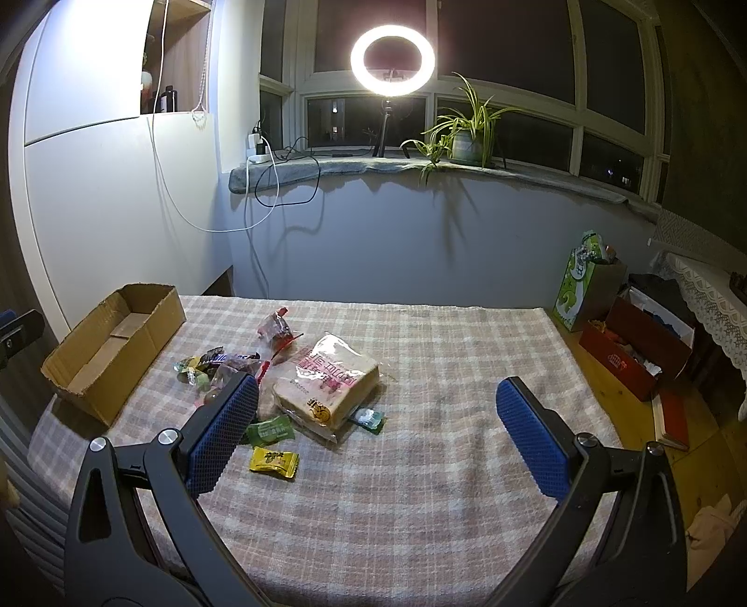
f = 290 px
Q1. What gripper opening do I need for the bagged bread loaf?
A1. Around 8.7cm across.

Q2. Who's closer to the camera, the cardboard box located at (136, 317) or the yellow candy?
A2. It's the yellow candy.

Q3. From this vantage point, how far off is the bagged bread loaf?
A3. Close to 28.5cm.

